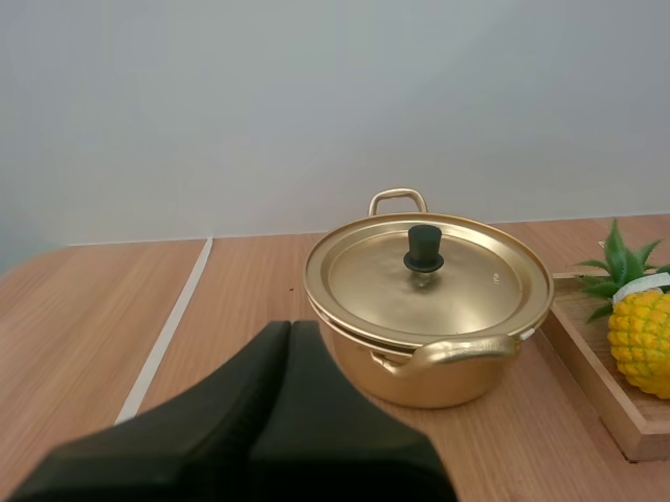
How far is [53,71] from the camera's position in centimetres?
39.9

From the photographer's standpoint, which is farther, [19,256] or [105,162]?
[19,256]

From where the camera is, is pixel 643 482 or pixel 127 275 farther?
pixel 127 275

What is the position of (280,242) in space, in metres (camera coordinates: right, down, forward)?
(-0.076, -0.009, 0.492)

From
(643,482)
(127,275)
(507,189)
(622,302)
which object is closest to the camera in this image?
(643,482)

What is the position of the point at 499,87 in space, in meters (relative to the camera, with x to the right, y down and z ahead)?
(0.164, -0.170, 0.422)

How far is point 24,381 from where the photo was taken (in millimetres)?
308

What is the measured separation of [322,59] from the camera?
40.3cm

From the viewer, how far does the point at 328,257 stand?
0.317 metres

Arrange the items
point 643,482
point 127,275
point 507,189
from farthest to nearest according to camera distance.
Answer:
1. point 507,189
2. point 127,275
3. point 643,482

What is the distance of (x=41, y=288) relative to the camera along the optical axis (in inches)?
16.73

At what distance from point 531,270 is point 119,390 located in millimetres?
308

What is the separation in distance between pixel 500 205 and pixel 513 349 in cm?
30.5

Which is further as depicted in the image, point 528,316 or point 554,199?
point 554,199

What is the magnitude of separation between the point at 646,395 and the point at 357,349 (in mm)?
192

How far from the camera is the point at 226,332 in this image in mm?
351

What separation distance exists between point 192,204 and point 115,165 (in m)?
0.091

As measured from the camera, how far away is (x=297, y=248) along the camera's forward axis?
47.7cm

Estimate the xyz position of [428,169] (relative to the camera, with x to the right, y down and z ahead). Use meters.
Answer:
(0.099, -0.092, 0.468)

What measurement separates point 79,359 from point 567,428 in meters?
0.365

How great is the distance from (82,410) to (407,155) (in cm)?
38.0

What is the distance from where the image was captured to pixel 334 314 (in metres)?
0.251

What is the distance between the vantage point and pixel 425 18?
1.268 feet
